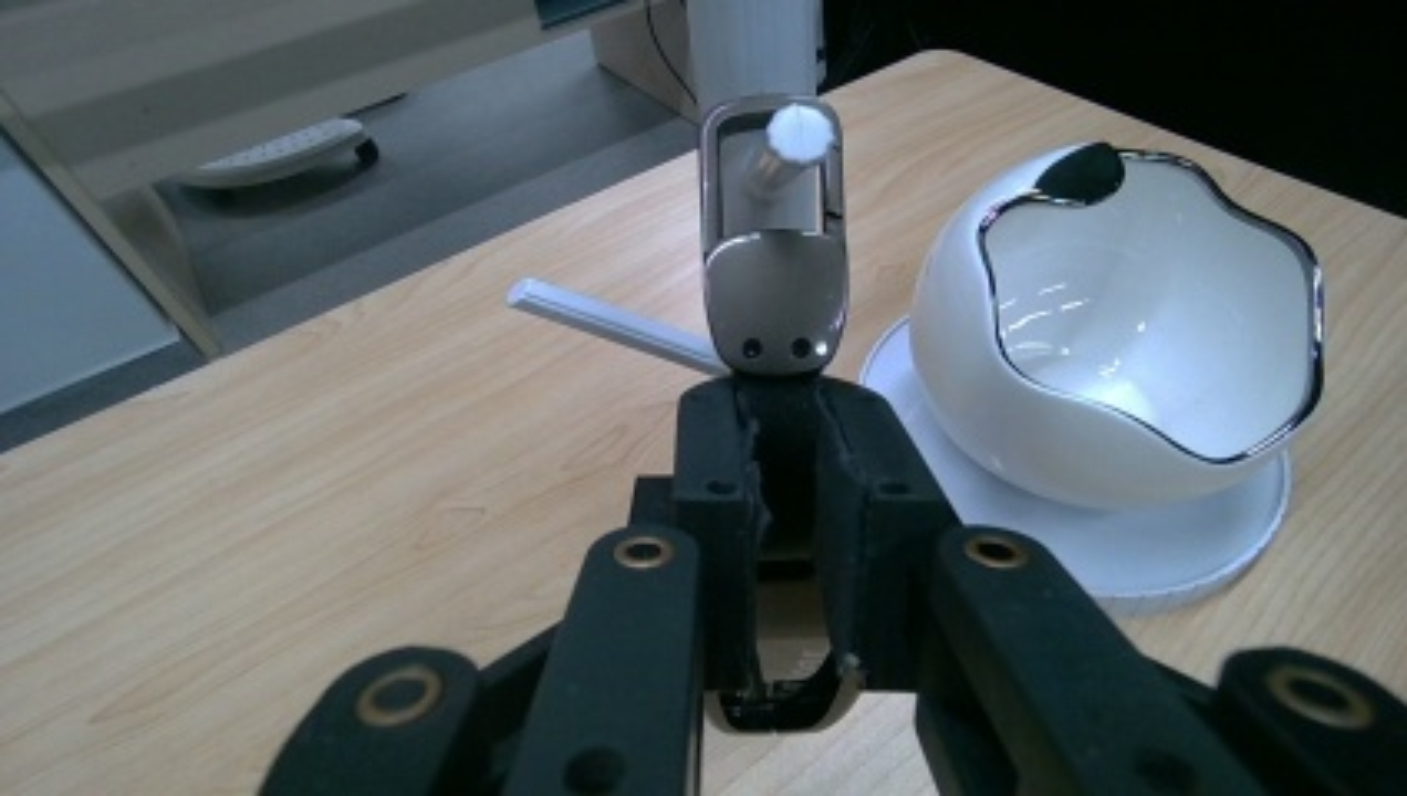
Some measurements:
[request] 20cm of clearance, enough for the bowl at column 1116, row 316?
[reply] yep
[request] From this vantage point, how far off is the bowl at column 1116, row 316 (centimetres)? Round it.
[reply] about 30cm
